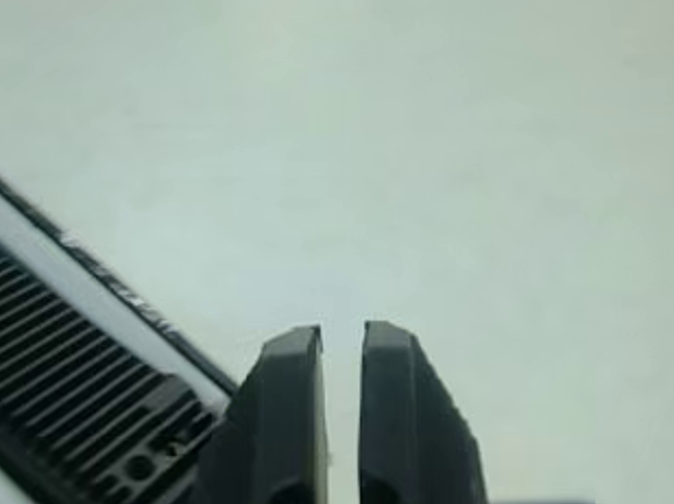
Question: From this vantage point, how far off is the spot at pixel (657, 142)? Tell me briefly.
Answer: The spot at pixel (657, 142) sits about 11.8 inches away.

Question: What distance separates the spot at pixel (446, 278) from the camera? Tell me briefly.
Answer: The spot at pixel (446, 278) sits about 7.7 inches away.

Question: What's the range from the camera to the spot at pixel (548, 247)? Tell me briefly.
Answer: Looks like 8.8 inches.

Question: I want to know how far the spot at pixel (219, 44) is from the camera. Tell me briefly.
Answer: Roughly 9.4 inches.

